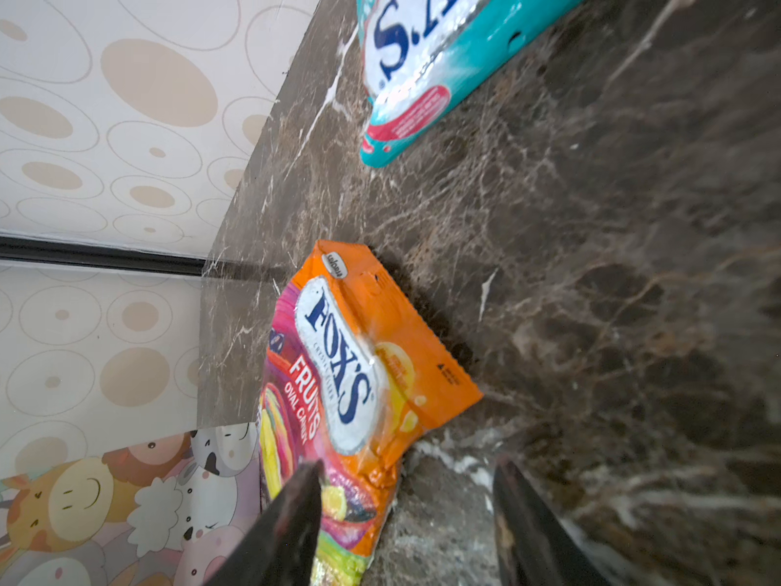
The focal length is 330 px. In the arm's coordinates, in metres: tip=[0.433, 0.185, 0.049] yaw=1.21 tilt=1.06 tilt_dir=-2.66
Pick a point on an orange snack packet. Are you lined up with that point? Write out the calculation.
Orange snack packet: pixel (365, 381)
Going straight down, the gripper lands at: (479, 453)
Error right in the picture ≈ -0.032 m
Error up in the picture ≈ 0.021 m
Picture right, in the arm's axes = (cos(yaw), sin(yaw)) = (cos(1.21), sin(1.21)) = (0.353, 0.936)
Picture up, in the arm's axes = (-sin(yaw), cos(yaw)) = (-0.936, 0.353)
Move = error right · picture right + error up · picture up = -0.032 · (0.353, 0.936) + 0.021 · (-0.936, 0.353) = (-0.031, -0.023) m
New position = tip + move = (0.433, 0.185) + (-0.031, -0.023) = (0.402, 0.162) m
Distance to move = √((-0.031)² + (-0.023)²) = 0.039 m
Lined up (within 0.02 m)? 0.039 ≥ 0.02, so no
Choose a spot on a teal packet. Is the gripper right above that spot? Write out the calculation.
Teal packet: pixel (434, 45)
Going straight down, the gripper lands at: (479, 453)
Error right in the picture ≈ 0.016 m, ignoring height (the point only appears left of the landing spot because of the viewpoint)
Error up in the picture ≈ 0.119 m
Picture right, in the arm's axes = (cos(yaw), sin(yaw)) = (cos(1.21), sin(1.21)) = (0.353, 0.936)
Picture up, in the arm's axes = (-sin(yaw), cos(yaw)) = (-0.936, 0.353)
Move = error right · picture right + error up · picture up = 0.016 · (0.353, 0.936) + 0.119 · (-0.936, 0.353) = (-0.106, 0.057) m
New position = tip + move = (0.433, 0.185) + (-0.106, 0.057) = (0.327, 0.242) m
Distance to move = √((-0.106)² + 0.057²) = 0.120 m
Lined up (within 0.02 m)? 0.120 ≥ 0.02, so no
